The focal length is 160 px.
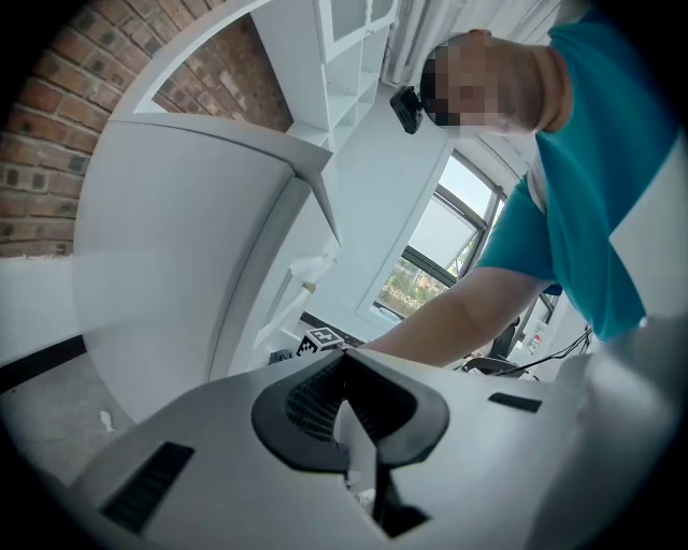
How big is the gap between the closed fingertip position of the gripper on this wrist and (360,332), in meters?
1.497

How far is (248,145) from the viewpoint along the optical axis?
8.7cm

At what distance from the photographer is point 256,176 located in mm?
93

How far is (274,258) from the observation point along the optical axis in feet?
0.384

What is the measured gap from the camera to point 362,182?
1.295 metres

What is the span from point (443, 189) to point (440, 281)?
1.092 metres

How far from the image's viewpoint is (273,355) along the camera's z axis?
15.85 inches

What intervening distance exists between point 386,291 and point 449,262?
0.904 metres

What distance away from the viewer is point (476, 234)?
1.706m

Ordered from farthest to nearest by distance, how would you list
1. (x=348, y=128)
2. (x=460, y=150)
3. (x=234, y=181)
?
(x=460, y=150)
(x=348, y=128)
(x=234, y=181)

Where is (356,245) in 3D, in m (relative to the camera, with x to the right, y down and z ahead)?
(0.118, -0.234, 1.376)

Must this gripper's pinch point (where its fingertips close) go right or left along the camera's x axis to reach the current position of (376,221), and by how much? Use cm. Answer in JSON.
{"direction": "right", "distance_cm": 28.7}

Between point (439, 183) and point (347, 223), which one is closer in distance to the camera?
point (347, 223)

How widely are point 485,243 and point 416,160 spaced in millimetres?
1316

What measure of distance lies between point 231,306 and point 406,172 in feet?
5.436

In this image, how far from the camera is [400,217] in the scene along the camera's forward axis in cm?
135.2

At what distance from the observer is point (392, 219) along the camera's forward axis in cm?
135.3

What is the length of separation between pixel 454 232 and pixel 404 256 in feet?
2.574

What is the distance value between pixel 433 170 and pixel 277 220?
1.786 metres

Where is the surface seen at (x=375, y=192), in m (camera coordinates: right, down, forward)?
(0.288, -0.696, 1.312)

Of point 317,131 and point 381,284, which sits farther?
point 381,284

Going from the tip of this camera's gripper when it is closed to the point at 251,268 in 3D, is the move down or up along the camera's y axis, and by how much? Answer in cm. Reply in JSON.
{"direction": "up", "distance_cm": 5.7}

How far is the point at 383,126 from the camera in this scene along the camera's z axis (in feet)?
3.997

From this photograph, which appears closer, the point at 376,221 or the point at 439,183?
the point at 376,221

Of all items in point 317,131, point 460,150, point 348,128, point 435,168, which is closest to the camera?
point 317,131

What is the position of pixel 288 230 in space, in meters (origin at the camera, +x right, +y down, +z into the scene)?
(-0.040, -0.031, 0.115)

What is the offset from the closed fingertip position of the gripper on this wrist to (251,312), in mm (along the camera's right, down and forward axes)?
(-86, -20, 16)
